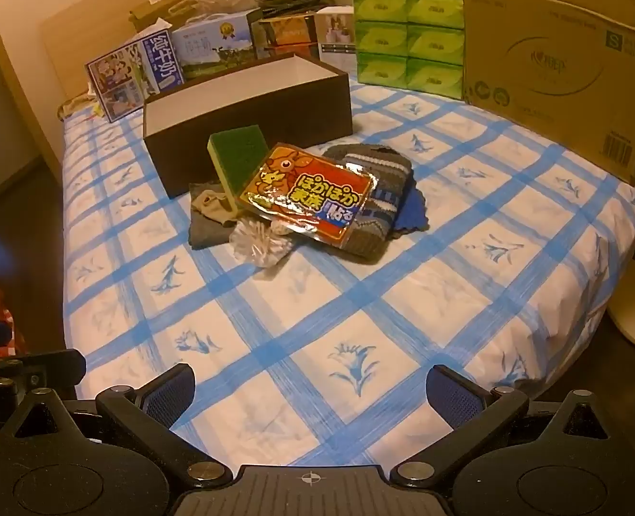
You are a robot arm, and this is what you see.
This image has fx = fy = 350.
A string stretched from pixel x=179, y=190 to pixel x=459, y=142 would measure 477 mm.
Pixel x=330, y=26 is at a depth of 780 mm.
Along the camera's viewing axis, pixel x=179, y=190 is 550 mm out.
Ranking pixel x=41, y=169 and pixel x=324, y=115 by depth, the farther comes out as pixel x=41, y=169.
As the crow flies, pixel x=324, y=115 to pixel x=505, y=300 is 412 mm.
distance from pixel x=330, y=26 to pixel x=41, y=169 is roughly 2713 mm
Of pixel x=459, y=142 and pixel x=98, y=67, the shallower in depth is pixel x=459, y=142.
